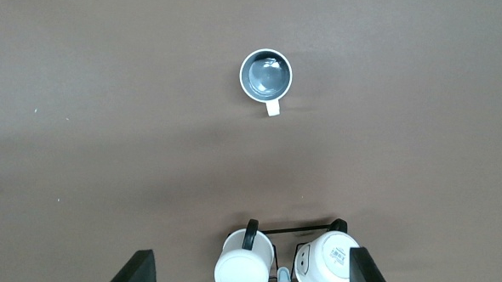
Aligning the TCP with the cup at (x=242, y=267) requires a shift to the left.
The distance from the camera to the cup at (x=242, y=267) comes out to 0.52 meters.
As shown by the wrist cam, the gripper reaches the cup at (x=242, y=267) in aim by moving down.
